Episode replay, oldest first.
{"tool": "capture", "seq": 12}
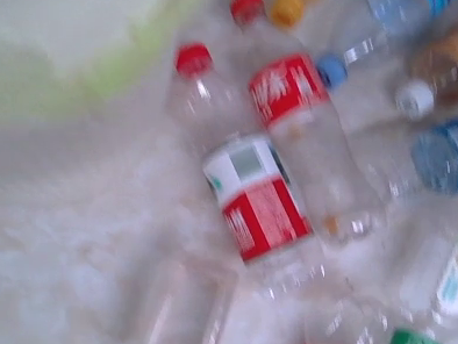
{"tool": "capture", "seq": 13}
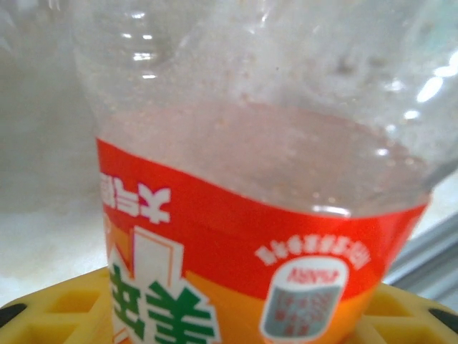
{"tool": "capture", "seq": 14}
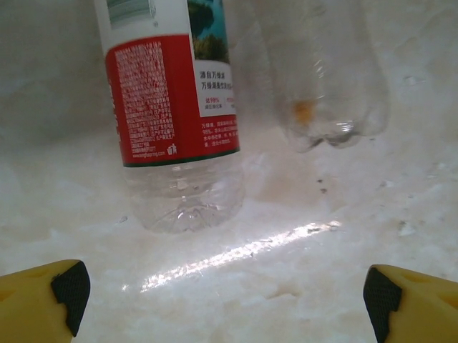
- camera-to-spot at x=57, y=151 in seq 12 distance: 0.400 m
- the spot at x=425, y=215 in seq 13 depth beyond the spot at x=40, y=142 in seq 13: 0.070 m
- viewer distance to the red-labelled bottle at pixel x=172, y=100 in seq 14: 0.120 m
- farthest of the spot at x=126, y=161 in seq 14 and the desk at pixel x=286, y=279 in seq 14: The desk at pixel x=286, y=279 in seq 14
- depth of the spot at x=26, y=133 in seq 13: 0.121 m
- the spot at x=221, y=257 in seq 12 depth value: 0.396 m
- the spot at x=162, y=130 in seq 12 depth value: 0.421 m
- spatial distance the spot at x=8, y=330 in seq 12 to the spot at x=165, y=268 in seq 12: 0.134 m
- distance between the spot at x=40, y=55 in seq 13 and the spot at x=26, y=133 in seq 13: 0.033 m
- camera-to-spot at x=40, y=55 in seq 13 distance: 0.118 m
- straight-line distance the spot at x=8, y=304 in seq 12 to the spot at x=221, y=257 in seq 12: 0.179 m
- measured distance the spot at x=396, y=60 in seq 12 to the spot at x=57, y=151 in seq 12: 0.346 m
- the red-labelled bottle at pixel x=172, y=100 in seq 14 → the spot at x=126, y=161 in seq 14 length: 0.038 m
